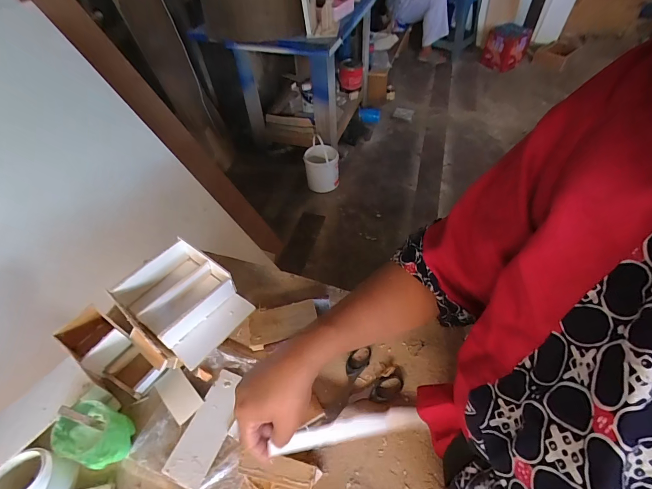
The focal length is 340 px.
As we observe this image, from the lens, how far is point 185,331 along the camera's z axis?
491 millimetres

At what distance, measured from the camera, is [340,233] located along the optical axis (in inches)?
81.21

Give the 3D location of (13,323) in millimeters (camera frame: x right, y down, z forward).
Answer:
(-723, 182, 786)

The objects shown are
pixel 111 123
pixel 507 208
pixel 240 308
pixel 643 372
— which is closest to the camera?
pixel 643 372

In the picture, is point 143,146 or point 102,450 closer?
point 102,450

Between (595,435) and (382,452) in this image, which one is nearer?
(595,435)

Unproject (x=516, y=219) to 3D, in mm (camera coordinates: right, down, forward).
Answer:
(146, -19, 260)

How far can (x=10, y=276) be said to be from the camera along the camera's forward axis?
769 millimetres

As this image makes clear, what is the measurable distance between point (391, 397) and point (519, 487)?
245 mm

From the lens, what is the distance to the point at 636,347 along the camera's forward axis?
6.46 inches

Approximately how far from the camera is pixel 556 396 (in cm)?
20.9

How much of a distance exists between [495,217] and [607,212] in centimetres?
10.3

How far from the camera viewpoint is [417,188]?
2.418 metres

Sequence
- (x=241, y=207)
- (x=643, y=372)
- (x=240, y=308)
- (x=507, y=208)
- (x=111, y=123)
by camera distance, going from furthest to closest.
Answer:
(x=241, y=207), (x=111, y=123), (x=240, y=308), (x=507, y=208), (x=643, y=372)

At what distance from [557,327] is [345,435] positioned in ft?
0.946

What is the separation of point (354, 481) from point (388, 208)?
197.1 cm

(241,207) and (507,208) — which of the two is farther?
(241,207)

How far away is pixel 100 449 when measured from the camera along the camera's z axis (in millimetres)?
379

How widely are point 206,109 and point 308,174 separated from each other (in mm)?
934

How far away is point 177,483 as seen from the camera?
0.391 m

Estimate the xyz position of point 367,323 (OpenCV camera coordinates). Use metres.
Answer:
(0.045, 0.086, 0.373)

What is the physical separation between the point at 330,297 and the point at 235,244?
983 mm

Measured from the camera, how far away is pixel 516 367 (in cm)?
24.2
